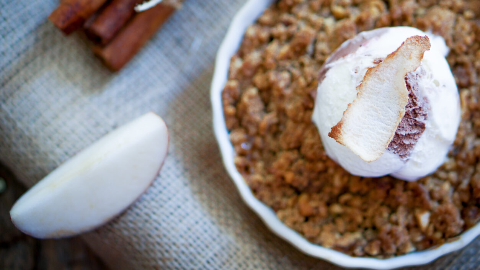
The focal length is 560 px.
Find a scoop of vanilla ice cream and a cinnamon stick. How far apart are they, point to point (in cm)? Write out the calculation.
Scoop of vanilla ice cream: at (420, 110), depth ≈ 17.9 cm
Cinnamon stick: at (151, 15), depth ≈ 23.7 cm
Gap across the image ≈ 10.8 cm
Depth gap = 23.7 - 17.9 = 5.8 cm
Distance = √(gap across the image² + depth gap²) = √(10.8² + 5.8²) = 12.3 cm
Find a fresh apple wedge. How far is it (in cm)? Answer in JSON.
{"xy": [95, 182], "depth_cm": 20.9}
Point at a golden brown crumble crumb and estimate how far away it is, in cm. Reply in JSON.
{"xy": [297, 140], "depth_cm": 20.7}
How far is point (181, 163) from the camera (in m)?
0.233
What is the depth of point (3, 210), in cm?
28.1
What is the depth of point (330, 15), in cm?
21.6
